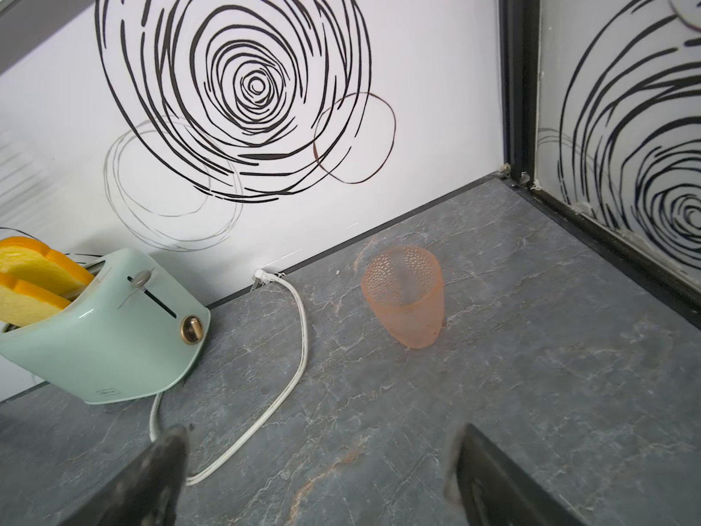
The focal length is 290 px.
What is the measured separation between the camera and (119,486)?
0.062 m

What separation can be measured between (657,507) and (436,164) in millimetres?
380

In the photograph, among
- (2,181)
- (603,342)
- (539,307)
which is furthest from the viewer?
(2,181)

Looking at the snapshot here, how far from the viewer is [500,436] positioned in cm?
24.2

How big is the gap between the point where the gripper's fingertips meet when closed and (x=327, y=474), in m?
0.209

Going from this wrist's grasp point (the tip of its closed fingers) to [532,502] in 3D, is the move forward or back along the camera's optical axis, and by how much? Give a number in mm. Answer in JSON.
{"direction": "back", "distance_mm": 28}

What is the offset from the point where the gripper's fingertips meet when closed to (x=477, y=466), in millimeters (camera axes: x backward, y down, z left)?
(11, 2, -43)

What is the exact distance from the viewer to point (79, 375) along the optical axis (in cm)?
35.3

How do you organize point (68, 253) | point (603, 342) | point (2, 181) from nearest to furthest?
point (603, 342) < point (2, 181) < point (68, 253)

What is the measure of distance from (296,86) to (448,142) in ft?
0.739

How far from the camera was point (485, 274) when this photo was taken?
0.349m

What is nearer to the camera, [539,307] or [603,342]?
[603,342]

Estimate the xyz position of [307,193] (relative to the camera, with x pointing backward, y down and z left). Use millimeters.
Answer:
(-437, -97, 66)

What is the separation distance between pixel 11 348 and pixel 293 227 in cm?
39.4

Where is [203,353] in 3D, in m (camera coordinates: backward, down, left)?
(-0.422, 0.127, 0.222)

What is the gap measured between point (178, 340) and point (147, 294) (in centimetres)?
7.0

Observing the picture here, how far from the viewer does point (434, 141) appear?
434mm

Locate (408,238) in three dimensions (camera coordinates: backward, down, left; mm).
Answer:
(-431, -33, -80)

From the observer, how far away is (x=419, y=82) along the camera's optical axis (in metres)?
0.387

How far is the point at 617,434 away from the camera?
0.729 ft

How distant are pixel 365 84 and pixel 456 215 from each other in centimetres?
20.4

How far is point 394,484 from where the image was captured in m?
0.242

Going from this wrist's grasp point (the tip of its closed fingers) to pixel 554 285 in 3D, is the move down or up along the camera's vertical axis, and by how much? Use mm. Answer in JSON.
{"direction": "up", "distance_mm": 30}

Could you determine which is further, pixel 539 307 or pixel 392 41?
pixel 392 41

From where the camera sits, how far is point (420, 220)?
0.449 m

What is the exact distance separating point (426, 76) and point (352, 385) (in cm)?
36.2

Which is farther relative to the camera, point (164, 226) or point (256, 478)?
point (164, 226)
